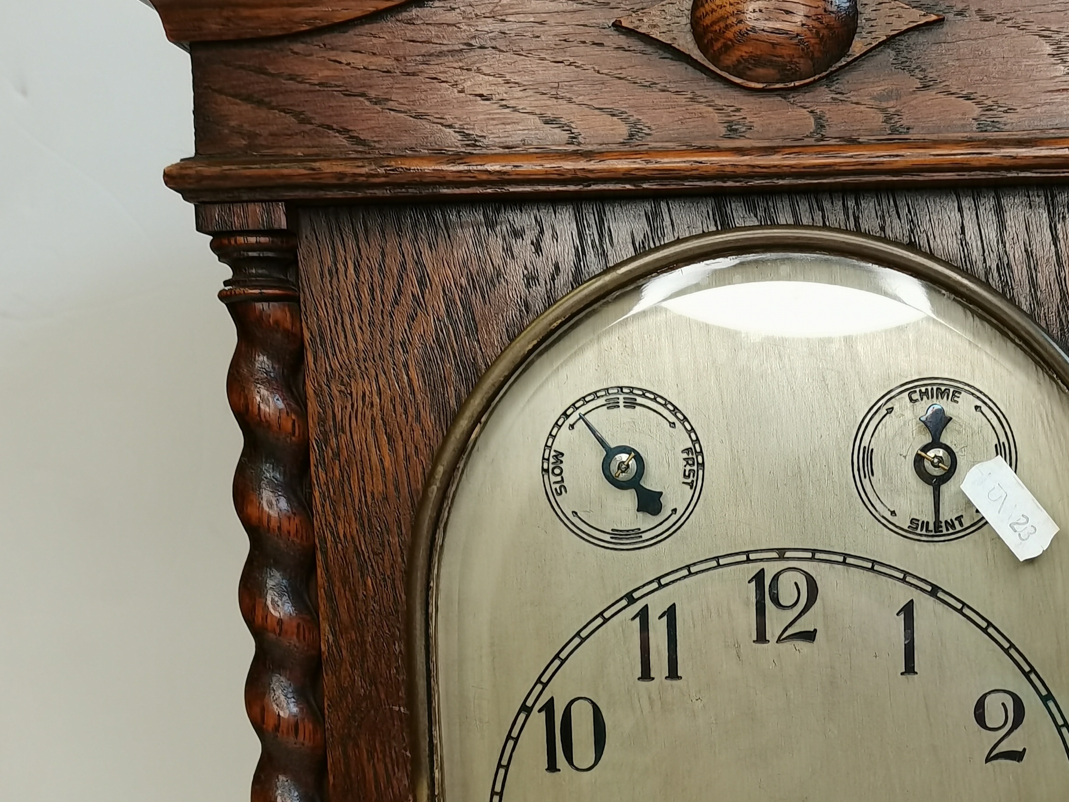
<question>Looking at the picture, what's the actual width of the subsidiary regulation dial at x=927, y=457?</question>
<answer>~3.9 centimeters</answer>
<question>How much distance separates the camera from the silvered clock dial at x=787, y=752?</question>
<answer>~73.9 centimeters</answer>
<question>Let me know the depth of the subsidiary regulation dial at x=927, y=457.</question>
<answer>~72.8 centimeters</answer>
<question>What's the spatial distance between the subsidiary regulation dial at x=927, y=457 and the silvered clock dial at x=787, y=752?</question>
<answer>~8.1 centimeters</answer>
